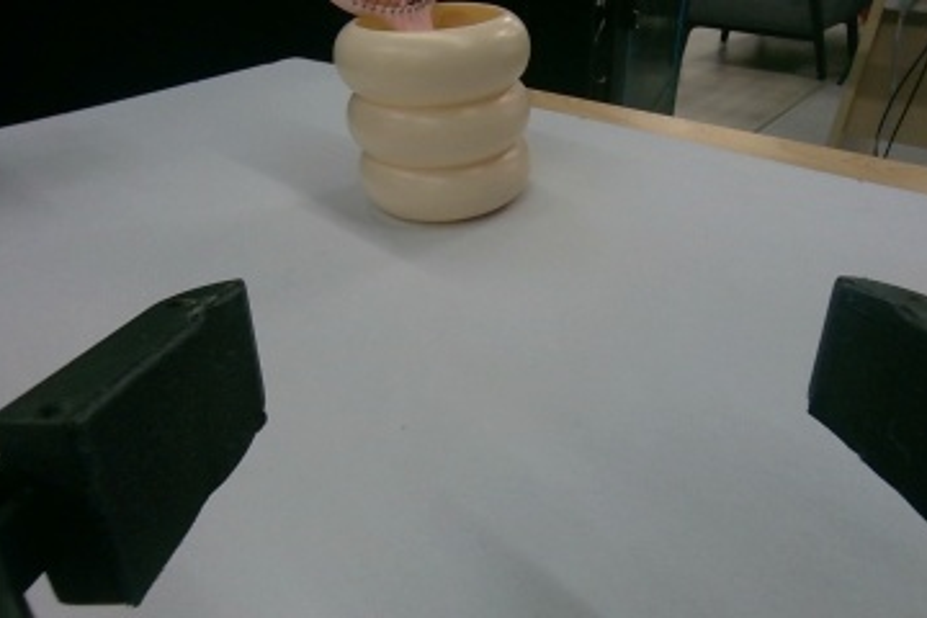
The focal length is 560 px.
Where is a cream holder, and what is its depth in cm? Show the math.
Position in the image: (439, 104)
Edge pixels: (348, 112), (529, 112)
Size in pixels = 529 − 348 = 181 px
Physical size ≈ 9.6 cm
Depth = focal length × physical size ÷ size in pixels = 560 × 9.6 ÷ 181 = 29.7 cm
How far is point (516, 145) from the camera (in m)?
0.313
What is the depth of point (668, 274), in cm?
26.6
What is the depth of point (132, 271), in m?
0.288
